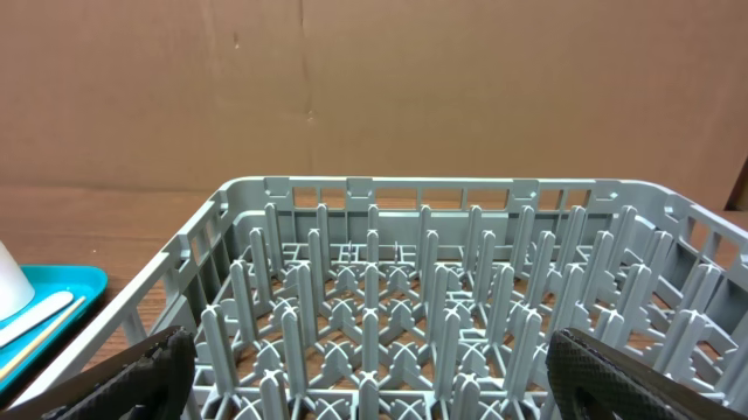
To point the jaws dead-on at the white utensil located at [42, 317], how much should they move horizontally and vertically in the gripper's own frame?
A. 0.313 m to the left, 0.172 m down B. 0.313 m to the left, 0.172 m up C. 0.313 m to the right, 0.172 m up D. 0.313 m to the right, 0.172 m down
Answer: A.
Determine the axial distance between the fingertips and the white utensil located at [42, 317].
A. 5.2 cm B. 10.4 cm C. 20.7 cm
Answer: C.
